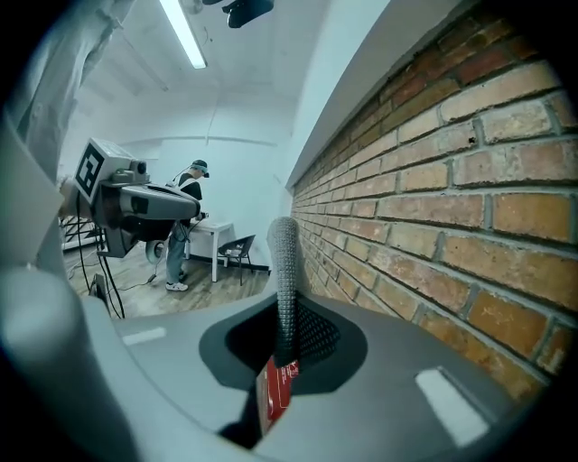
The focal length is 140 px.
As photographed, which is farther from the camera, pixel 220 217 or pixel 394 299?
pixel 220 217

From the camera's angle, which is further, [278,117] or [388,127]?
[278,117]

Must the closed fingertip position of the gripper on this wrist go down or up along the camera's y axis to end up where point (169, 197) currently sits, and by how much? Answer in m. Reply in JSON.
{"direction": "up", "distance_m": 0.088}

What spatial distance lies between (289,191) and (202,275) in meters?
1.836

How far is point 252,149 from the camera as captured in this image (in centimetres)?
204.1

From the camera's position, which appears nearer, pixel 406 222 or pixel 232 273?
pixel 406 222

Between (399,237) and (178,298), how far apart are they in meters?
1.860

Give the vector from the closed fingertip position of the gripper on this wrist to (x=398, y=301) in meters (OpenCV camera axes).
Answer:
(0.219, 0.092, 0.093)

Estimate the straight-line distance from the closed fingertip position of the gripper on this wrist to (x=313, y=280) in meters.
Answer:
0.629

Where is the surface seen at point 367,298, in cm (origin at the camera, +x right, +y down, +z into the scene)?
(19.7, 18.0, 28.9)

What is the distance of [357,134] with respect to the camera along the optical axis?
42.3cm

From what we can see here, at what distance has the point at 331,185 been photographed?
62.9 cm

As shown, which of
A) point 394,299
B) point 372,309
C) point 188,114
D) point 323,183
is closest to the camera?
point 394,299

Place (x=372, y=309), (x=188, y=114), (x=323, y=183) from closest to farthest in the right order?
(x=372, y=309) → (x=323, y=183) → (x=188, y=114)

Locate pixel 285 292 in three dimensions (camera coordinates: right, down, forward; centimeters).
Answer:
(-0.2, 4.5, 8.6)

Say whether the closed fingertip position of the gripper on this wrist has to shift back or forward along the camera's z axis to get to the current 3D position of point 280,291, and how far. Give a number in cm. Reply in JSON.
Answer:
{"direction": "back", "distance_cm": 2.0}

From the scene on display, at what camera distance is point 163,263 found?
171.0 cm

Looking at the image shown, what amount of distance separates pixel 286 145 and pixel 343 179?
1.940 m

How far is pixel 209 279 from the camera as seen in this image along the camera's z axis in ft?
5.610

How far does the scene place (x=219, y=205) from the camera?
2103 millimetres

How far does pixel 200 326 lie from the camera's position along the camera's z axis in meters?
0.048

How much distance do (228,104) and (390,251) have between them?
3.125 meters

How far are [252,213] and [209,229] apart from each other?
74.6 centimetres

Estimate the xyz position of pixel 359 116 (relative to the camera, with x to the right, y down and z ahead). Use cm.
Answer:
(27.0, -41.2, 39.6)

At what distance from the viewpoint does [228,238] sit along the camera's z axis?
7.136 ft

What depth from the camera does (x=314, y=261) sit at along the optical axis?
0.709 meters

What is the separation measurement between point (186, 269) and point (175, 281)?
0.563 m
